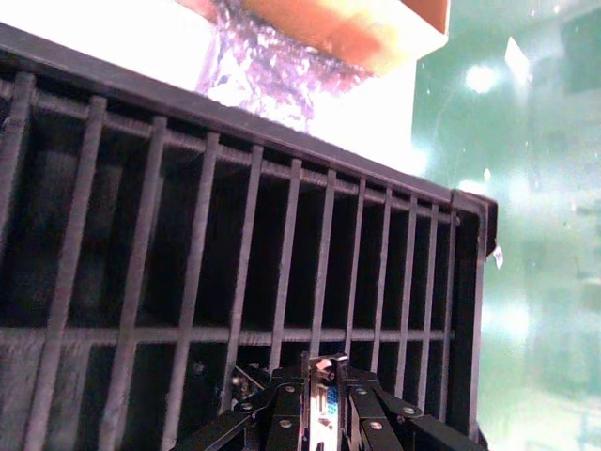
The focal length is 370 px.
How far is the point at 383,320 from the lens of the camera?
1.295 ft

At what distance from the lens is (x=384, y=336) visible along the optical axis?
1.235ft

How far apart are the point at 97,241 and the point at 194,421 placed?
0.595ft

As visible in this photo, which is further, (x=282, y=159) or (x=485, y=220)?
(x=485, y=220)

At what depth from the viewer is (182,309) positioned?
0.858ft

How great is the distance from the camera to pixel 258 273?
324 millimetres

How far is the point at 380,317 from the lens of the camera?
37.1 cm

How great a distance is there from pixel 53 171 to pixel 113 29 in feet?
0.489

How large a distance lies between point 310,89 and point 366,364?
31.1cm

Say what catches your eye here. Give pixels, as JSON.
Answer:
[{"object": "graphics card", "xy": [324, 399]}]

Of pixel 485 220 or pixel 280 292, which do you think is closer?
pixel 280 292

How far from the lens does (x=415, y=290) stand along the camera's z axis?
1.372 ft

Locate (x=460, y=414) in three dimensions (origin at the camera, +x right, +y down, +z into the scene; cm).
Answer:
(18.0, 21.3, 41.6)

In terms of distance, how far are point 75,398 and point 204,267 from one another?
0.549 ft

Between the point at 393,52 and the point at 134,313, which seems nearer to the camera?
the point at 134,313

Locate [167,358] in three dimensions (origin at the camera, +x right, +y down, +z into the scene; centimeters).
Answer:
(-9.7, 9.4, 26.4)

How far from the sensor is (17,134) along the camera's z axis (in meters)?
0.213

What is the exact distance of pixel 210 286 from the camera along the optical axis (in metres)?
0.306
